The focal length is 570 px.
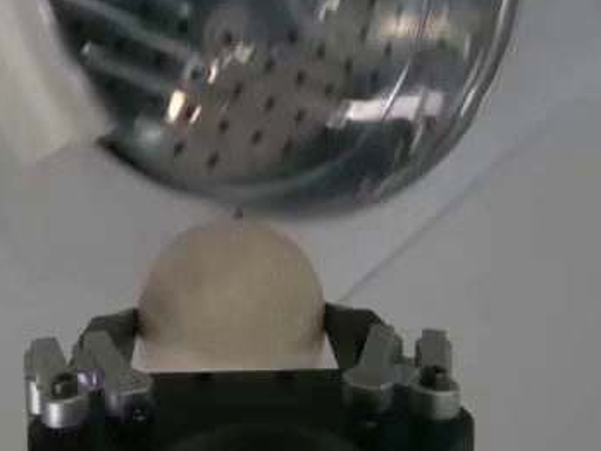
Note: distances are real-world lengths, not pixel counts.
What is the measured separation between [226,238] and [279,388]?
0.093 metres

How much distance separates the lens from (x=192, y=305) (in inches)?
8.98

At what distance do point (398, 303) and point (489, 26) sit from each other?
0.348 meters

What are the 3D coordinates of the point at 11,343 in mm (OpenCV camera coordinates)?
(-227, 93, 422)

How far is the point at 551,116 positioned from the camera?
0.716 metres

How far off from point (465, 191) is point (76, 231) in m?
0.438

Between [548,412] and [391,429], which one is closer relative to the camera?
[391,429]

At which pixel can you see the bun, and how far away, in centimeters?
(231, 290), 23.1 centimeters

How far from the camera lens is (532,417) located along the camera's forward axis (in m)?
0.673

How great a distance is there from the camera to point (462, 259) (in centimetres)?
67.5

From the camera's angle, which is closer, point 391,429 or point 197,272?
point 391,429

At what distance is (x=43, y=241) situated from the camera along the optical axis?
16.71 inches

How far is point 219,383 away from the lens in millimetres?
161

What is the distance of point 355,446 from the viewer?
0.458 feet

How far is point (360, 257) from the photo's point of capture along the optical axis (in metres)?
0.614

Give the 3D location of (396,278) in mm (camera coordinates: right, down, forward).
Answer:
(101, 56, 636)

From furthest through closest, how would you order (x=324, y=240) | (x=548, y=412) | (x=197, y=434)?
(x=548, y=412) > (x=324, y=240) > (x=197, y=434)

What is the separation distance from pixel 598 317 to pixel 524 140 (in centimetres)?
23.0
